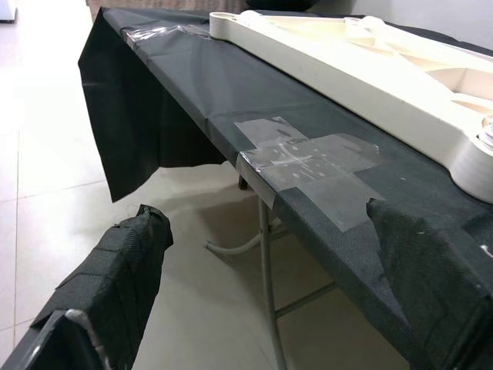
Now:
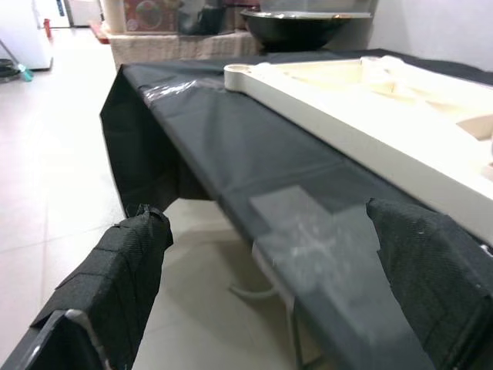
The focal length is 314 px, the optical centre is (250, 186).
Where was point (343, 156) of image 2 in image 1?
[323, 96]
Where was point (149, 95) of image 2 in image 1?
[132, 36]
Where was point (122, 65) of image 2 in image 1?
[101, 8]
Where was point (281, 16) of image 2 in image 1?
out of view
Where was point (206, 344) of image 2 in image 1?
[183, 295]
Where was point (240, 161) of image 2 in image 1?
[225, 94]
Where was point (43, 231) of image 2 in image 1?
[15, 188]
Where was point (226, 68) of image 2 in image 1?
[211, 14]
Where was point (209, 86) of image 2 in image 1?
[194, 32]
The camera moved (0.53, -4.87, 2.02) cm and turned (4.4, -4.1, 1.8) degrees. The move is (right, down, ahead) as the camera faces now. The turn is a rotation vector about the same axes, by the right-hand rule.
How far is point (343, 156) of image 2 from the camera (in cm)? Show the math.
Same point in image 1: (323, 96)
Lens distortion: small
Without the rotation = (323, 96) rotated by (-4.4, 4.1, -1.8) degrees = (343, 118)
Shift in y = 118 - 156 = -38 px
Pixels from centre = 118 - 186 = -68 px
Depth = (focal length * move down - pixels from centre * move ahead) / shift = (314 * (-4.87) - (-68) * 2.02) / (-38) = (-1529.18 - (-137.36)) / (-38) = -1391.82 / (-38) = 36.6 cm
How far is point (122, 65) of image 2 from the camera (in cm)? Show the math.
Same point in image 1: (101, 8)
Lens distortion: small
Without the rotation = (101, 8) rotated by (-4.4, 4.1, -1.8) degrees = (128, 47)
Shift in y = 47 - 65 = -18 px
Pixels from centre = 47 - 186 = -139 px
Depth = (focal length * move down - pixels from centre * move ahead) / shift = (314 * (-4.87) - (-139) * 2.02) / (-18) = (-1529.18 - (-280.78)) / (-18) = -1248.4 / (-18) = 69.4 cm
